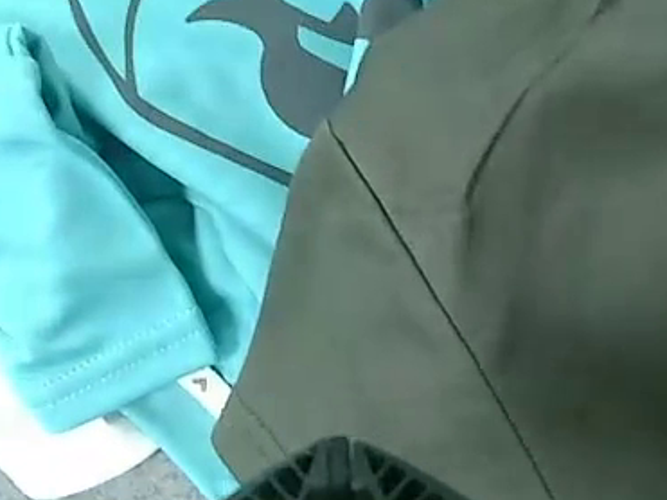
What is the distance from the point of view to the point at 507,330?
16.9 cm

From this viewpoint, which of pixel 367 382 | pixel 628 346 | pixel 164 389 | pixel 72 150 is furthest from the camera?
pixel 164 389

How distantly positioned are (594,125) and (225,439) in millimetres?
131

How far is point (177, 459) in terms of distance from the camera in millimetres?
249

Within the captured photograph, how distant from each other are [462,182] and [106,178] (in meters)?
0.102

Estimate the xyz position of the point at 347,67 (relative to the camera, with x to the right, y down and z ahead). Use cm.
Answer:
(0.4, -5.0, 23.0)

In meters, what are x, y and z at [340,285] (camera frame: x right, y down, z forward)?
(0.002, 0.008, 0.187)

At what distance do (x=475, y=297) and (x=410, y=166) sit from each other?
0.031 m

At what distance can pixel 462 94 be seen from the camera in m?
0.171

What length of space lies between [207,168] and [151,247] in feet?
0.094

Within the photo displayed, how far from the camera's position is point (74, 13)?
0.231m

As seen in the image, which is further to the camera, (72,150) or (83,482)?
(83,482)

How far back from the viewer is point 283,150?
22.7cm

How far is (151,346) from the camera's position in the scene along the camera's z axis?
239 mm

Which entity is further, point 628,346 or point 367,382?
point 367,382

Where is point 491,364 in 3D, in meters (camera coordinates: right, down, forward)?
(0.034, 0.024, 0.170)

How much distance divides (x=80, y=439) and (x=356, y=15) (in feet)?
0.492

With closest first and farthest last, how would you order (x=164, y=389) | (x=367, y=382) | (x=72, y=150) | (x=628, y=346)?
(x=628, y=346) < (x=367, y=382) < (x=72, y=150) < (x=164, y=389)

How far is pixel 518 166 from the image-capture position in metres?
0.167

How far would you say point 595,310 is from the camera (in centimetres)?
16.5

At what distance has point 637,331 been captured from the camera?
16.3 cm

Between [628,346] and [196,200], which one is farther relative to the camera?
[196,200]
